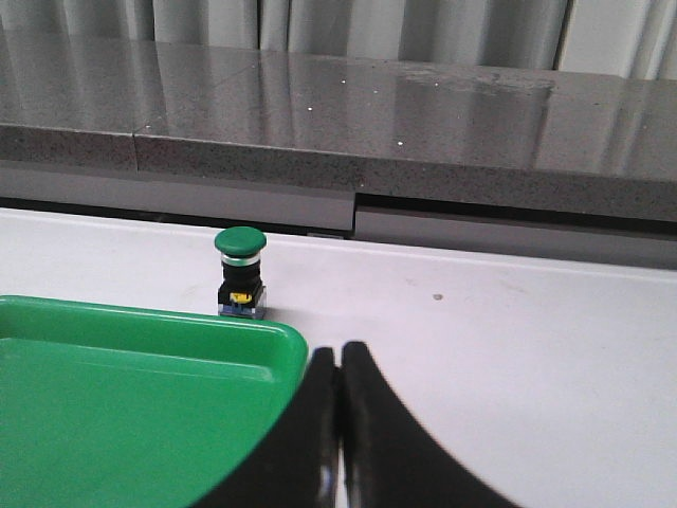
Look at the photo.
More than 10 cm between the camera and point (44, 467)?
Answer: Yes.
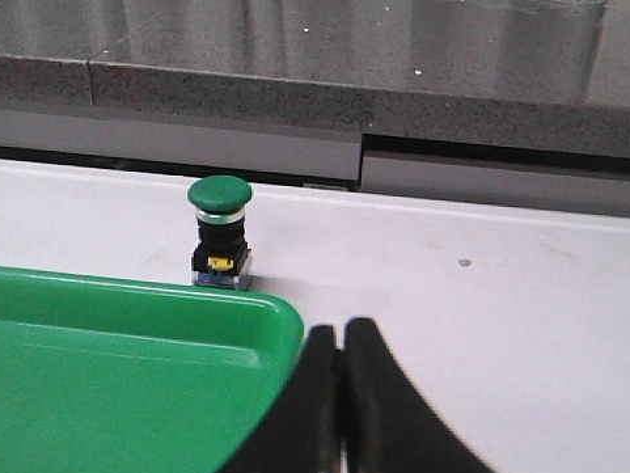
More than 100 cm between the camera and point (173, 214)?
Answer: No.
